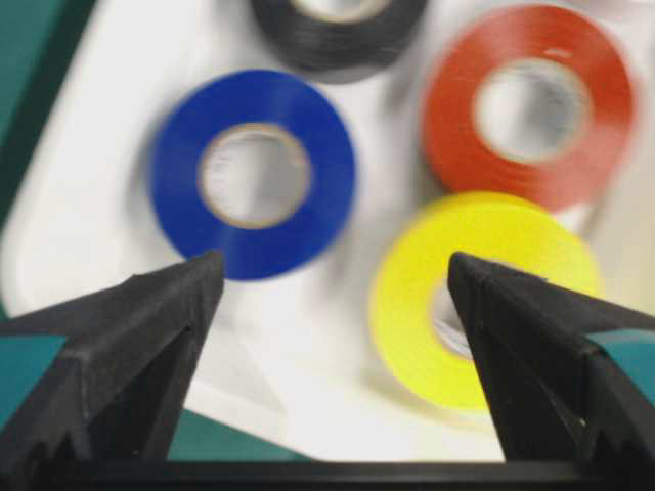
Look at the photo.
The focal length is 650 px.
Tell me if the blue roll would slide into a 0.1 meters opening without touching the sides. -> yes
Please determine how far apart the blue roll located at (251, 96) and the black tape located at (314, 45) are. In m, please. Leave out the unit. -> 0.027
